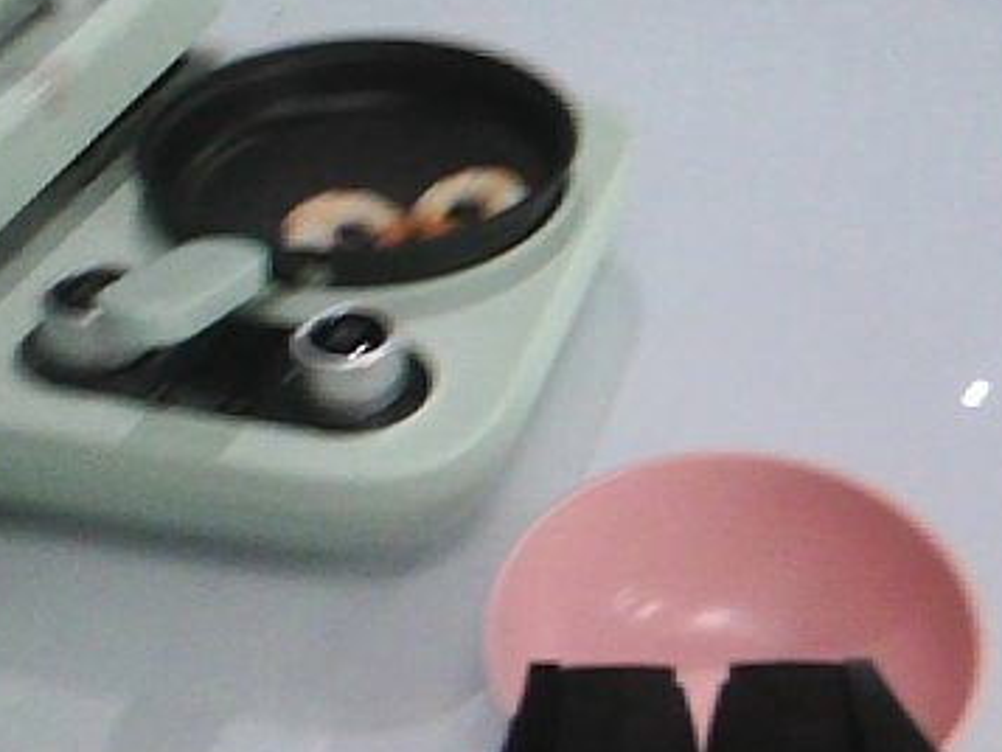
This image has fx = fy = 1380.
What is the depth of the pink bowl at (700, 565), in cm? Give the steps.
Actual size ~ 13.5 cm
Edge pixels: (493, 590), (970, 601)
Apparent size = sqrt((970 - 493)**2 + (601 - 590)**2) = 477 px
Depth = focal length * actual size / apparent size = 1380 * 13.5 / 477 = 39.1 cm
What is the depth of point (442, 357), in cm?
45.5
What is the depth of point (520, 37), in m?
0.78
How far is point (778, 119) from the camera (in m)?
0.72
